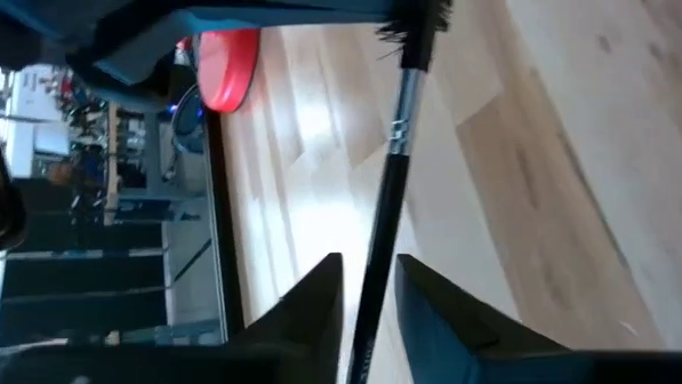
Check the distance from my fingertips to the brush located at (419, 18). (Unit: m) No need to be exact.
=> About 0.07 meters straight-line.
